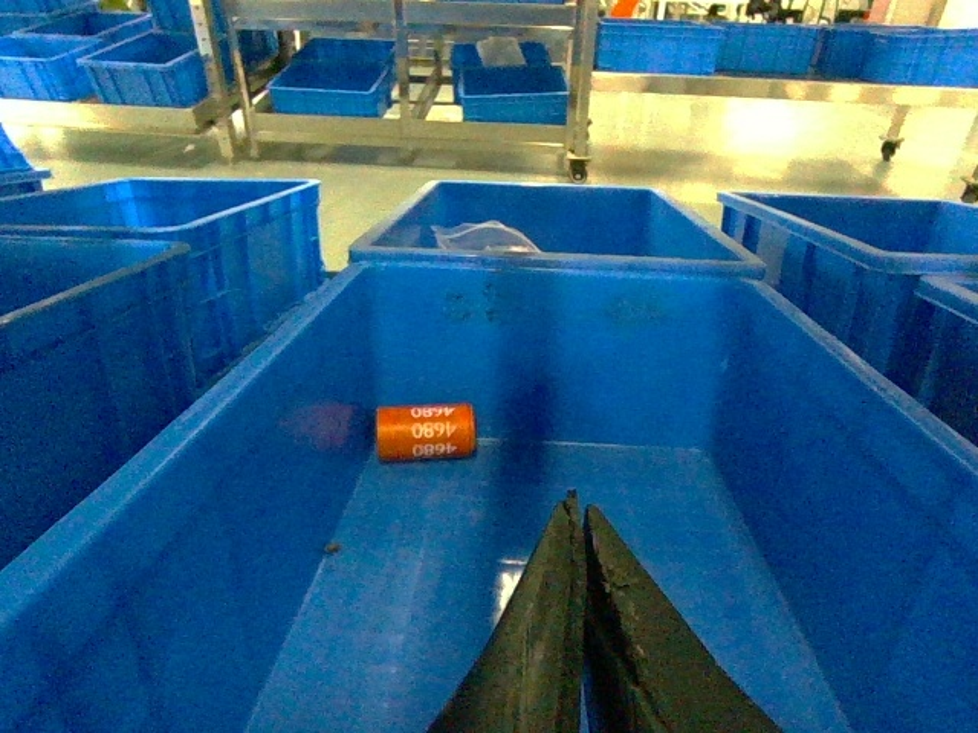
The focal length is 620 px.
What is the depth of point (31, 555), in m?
0.171
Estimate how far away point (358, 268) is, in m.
0.480
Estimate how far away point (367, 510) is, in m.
0.449
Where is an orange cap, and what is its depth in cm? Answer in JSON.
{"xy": [427, 429], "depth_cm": 49.6}
